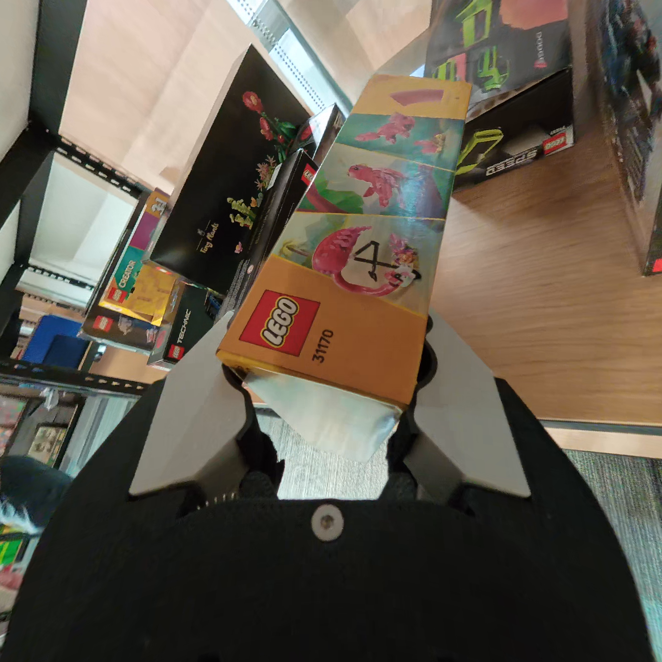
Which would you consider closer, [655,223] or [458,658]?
[458,658]

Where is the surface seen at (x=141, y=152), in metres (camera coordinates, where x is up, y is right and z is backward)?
(0.493, -0.522, -0.767)

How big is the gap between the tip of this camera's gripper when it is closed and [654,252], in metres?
0.257

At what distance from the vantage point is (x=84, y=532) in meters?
0.051

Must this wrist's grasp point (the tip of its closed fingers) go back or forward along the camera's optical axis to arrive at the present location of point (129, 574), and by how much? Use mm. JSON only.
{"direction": "back", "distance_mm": 109}

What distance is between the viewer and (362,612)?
40 mm

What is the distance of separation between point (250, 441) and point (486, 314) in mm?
320

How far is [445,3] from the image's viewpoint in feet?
1.250

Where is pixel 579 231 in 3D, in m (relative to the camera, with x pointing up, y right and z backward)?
(0.102, 0.255, -0.285)

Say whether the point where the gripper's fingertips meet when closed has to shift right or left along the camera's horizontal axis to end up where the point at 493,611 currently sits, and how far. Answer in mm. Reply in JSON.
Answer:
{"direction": "right", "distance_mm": 23}

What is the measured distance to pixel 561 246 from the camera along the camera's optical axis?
292mm

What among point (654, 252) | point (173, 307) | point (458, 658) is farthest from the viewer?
point (173, 307)

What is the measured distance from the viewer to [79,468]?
3797 mm

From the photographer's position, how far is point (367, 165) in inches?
5.36

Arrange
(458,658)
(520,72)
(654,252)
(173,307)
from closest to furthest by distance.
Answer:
(458,658) → (654,252) → (520,72) → (173,307)

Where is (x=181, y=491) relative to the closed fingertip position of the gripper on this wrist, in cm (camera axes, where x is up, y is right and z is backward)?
(-4.8, -3.2, 9.5)

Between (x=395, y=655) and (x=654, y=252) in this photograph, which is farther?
(x=654, y=252)

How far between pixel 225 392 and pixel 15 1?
0.754m

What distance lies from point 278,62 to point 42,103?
0.579 metres

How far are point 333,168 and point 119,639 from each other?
0.517ft

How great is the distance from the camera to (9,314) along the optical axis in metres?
1.549

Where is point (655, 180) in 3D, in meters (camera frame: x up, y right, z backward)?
(0.093, 0.200, -0.171)

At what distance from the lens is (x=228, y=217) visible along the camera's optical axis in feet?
1.444

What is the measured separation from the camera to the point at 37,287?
1857 mm

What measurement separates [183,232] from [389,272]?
0.398 meters

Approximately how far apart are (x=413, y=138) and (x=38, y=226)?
1.672m

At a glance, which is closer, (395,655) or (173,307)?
(395,655)
